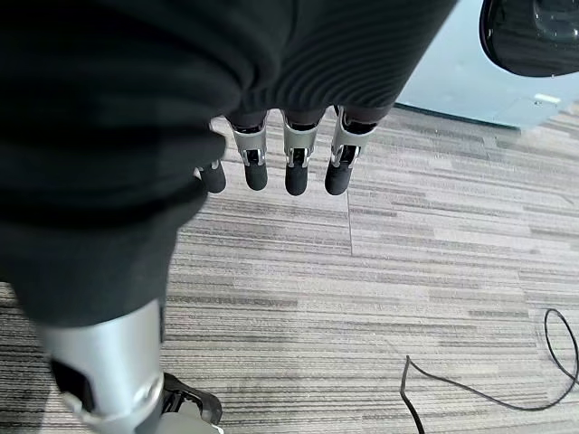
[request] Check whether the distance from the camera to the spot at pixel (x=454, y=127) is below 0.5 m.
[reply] No
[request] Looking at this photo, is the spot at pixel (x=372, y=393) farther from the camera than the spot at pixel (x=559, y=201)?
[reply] No
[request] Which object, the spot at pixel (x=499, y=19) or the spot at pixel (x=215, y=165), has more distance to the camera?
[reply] The spot at pixel (x=499, y=19)
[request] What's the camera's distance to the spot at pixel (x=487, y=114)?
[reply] 0.783 m
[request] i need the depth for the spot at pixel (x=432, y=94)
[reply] 0.739 m
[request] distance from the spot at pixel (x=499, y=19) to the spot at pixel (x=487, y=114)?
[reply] 0.293 m
